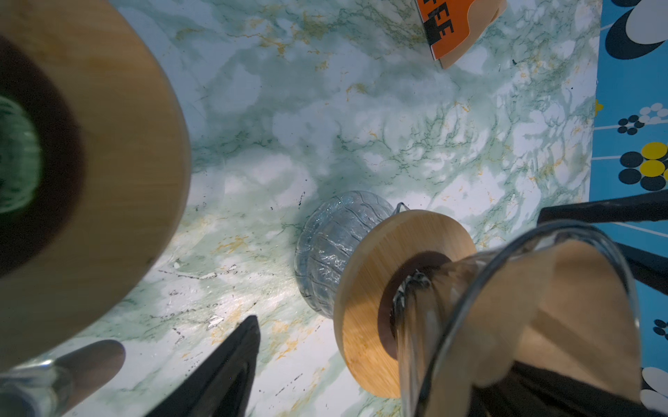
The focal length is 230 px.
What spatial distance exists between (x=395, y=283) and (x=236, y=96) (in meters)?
0.165

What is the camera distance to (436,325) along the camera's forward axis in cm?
7.1

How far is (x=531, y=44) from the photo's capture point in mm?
322

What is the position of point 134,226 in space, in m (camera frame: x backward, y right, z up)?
(-0.062, -0.057, -0.008)

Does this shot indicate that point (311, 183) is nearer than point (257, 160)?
No

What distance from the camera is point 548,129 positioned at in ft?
1.186

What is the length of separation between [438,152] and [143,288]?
0.948ft

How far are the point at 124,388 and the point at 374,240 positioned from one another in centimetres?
20.7

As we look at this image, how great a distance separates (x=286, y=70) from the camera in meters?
0.189

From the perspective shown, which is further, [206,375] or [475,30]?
[475,30]

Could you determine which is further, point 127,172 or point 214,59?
point 214,59

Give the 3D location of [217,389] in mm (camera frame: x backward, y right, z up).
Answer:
(-67, -38, -53)

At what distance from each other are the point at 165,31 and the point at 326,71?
0.114m

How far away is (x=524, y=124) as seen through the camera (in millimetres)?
333

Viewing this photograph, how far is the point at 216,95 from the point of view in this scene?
0.558 ft

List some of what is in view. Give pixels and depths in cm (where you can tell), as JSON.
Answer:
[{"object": "orange filter packet", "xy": [455, 32], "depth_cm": 22.1}, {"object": "dark wooden handle", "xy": [97, 357], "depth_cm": 11.5}, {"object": "wooden collar", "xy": [119, 162], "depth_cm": 5.9}, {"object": "ribbed glass carafe", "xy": [325, 253]}]

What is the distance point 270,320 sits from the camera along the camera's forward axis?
8.06 inches

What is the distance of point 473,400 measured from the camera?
6.2 cm
